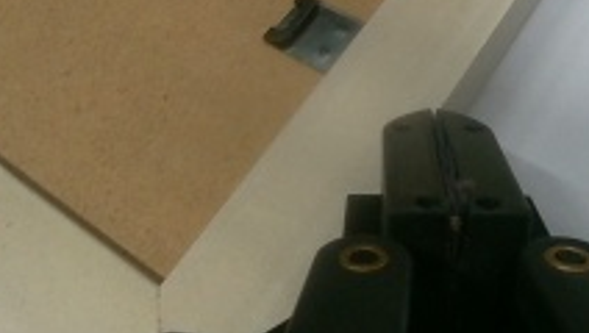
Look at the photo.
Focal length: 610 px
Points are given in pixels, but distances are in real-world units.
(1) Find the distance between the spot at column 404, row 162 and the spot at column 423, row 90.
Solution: ~0.029 m.
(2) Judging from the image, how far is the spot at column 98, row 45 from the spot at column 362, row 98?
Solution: ~0.074 m.
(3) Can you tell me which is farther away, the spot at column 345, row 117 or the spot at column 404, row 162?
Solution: The spot at column 345, row 117.
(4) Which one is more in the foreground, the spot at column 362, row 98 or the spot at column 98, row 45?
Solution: The spot at column 362, row 98.
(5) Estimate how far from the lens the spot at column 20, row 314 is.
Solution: ~0.105 m.
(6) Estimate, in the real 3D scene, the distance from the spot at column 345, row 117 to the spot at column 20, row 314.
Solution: ~0.064 m.
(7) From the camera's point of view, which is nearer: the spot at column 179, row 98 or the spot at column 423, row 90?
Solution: The spot at column 423, row 90.
